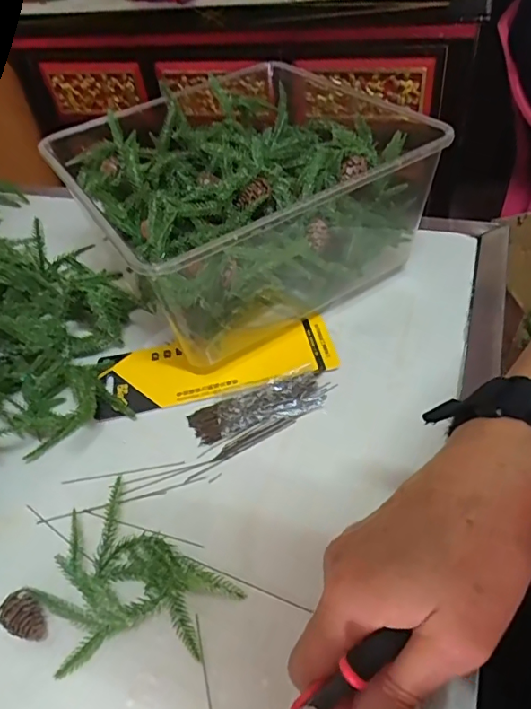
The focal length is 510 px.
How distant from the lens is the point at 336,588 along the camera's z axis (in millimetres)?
209

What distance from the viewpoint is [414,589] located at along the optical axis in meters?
0.192

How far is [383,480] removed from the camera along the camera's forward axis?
1.260 ft

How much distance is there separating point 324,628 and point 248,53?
976 millimetres

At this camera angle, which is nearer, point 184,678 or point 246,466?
point 184,678

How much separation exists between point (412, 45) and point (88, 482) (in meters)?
0.820

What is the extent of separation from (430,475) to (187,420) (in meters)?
0.257

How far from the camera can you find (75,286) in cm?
48.3

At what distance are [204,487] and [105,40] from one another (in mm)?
947

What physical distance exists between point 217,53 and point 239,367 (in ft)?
2.373

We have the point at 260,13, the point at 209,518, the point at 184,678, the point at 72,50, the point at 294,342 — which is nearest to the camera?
the point at 184,678

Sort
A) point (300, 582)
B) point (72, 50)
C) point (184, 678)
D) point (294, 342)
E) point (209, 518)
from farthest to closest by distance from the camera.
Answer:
point (72, 50) > point (294, 342) > point (209, 518) > point (300, 582) > point (184, 678)

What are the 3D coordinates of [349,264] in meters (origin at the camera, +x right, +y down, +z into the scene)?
(0.080, -0.086, 0.489)

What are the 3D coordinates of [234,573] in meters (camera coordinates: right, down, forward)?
(-0.021, 0.149, 0.350)

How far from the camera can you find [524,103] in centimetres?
116.8

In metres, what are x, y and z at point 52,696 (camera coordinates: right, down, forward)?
(-0.129, 0.208, 0.313)

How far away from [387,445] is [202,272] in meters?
0.199

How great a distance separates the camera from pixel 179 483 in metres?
0.402

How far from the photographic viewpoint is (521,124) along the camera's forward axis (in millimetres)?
1202

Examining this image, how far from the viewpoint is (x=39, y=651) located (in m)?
0.331

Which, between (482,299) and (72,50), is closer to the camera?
(482,299)

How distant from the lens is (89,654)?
0.324 meters

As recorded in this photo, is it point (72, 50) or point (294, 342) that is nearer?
point (294, 342)
